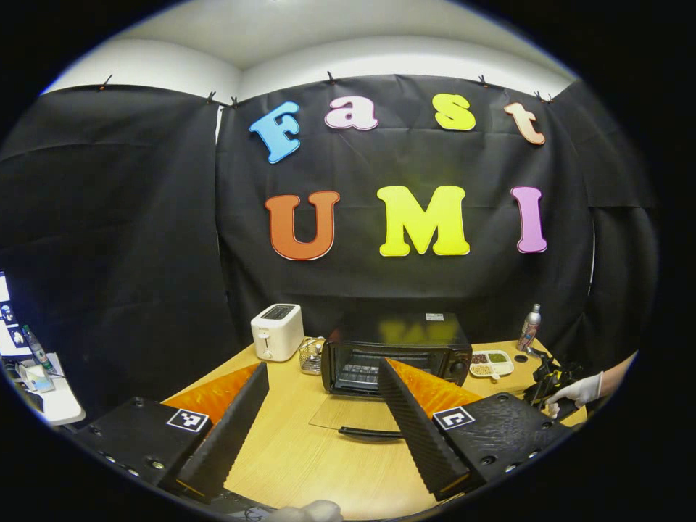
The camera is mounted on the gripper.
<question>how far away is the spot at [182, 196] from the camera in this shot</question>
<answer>From the viewpoint of this photo, the spot at [182, 196] is 68.9 cm away.</answer>
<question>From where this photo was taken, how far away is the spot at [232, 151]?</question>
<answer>Relative to the camera, the spot at [232, 151] sits at a depth of 84.7 cm.</answer>
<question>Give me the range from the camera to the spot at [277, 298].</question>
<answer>The spot at [277, 298] appears at a camera distance of 90.1 cm.</answer>
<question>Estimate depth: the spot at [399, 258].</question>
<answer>In this image, the depth of the spot at [399, 258] is roughly 81.7 cm.</answer>
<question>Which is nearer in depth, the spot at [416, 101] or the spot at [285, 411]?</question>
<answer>Of the spot at [285, 411] and the spot at [416, 101], the one nearer the lens is the spot at [285, 411].</answer>
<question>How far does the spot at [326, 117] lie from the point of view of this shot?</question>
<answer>The distance from the camera to the spot at [326, 117] is 82.3 cm.</answer>
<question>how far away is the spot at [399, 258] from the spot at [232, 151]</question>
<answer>Measured point to point, the spot at [232, 151] and the spot at [399, 258] are 89.4 cm apart.</answer>
